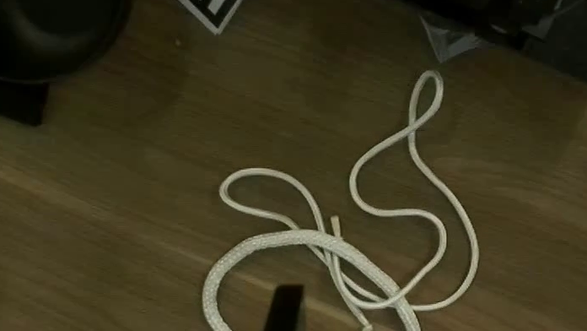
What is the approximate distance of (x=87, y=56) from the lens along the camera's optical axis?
0.561 metres

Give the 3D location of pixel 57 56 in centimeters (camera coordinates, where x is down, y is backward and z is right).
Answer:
(-9.4, -57.9, -20.5)

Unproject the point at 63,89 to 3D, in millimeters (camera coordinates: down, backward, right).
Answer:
(-68, -600, -209)

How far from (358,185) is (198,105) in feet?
0.535

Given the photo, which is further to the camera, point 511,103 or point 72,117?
point 72,117

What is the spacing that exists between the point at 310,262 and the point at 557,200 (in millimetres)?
237

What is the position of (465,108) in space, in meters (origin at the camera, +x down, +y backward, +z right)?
(-0.050, -0.539, 0.152)

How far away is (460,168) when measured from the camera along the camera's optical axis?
0.549 metres

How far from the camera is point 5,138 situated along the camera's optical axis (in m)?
0.619

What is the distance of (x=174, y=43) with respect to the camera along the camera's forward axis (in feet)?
1.884

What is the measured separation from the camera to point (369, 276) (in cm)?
57.4

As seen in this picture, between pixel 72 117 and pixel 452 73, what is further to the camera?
pixel 72 117

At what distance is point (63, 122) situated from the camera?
60.7cm

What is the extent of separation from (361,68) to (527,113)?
15.1 cm

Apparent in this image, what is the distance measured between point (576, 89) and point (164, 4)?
365mm

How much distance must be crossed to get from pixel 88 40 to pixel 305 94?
0.195m

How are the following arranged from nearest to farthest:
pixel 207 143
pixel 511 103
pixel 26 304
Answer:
pixel 511 103 → pixel 207 143 → pixel 26 304

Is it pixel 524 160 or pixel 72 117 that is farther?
pixel 72 117

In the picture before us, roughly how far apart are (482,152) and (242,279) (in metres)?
0.261

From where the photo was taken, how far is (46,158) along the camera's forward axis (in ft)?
2.023

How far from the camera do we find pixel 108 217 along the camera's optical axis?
618 mm

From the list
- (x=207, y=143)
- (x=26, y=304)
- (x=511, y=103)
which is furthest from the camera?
(x=26, y=304)

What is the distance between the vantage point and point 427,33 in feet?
1.745
